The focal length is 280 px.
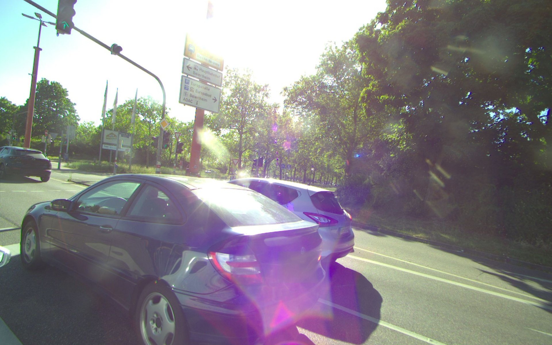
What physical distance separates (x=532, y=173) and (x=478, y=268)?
878 cm

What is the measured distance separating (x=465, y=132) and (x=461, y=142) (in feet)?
1.63

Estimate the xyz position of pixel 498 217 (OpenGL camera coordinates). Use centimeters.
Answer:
(869, -141, -1115)

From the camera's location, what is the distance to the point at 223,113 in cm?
3732

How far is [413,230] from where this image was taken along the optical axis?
11.4m

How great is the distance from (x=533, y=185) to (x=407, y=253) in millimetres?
8474

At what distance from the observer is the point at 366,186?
1632 cm

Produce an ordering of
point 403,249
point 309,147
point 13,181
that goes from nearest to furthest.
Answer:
point 403,249 → point 13,181 → point 309,147

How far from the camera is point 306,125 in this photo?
28.7 metres

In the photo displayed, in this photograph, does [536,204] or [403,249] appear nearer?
[403,249]

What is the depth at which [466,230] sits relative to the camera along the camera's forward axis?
11.6m

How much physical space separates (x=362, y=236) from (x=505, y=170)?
40.5 ft

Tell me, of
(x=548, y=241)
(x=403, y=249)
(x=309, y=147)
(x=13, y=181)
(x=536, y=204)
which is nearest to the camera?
(x=403, y=249)

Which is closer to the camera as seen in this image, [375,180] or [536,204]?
[536,204]

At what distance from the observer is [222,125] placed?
3689cm

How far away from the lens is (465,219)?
11.7 metres

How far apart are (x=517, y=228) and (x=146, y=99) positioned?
40.9 metres

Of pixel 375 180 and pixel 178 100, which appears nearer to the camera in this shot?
pixel 178 100

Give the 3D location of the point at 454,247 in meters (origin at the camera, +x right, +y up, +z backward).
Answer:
(5.97, -2.19, -9.53)

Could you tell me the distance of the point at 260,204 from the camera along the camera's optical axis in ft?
7.97

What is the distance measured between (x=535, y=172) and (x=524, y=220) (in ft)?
12.2

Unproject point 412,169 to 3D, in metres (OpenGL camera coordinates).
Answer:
(7.93, 0.60, -16.66)

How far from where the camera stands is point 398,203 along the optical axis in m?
15.0
